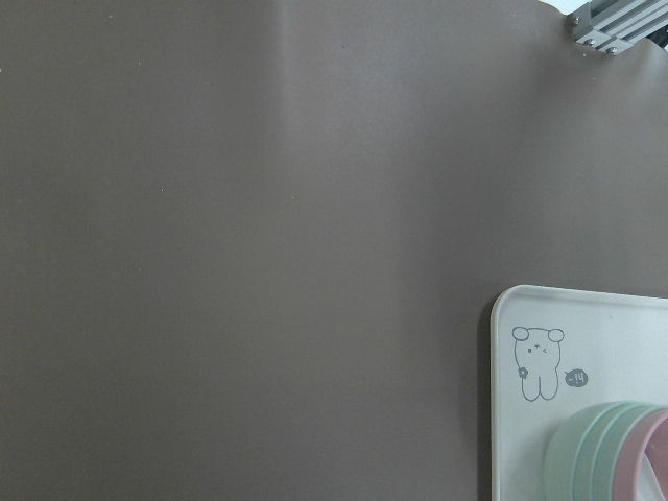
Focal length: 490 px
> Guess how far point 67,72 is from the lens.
31.3 centimeters.
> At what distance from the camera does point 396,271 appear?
38.6 centimeters.
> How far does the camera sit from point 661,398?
48.2 centimeters.
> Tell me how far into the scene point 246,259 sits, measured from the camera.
34.1 centimeters.
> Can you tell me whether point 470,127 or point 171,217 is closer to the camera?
Point 171,217.
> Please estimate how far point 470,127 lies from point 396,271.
15.4 centimeters.
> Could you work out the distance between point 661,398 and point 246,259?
43.6 centimeters.
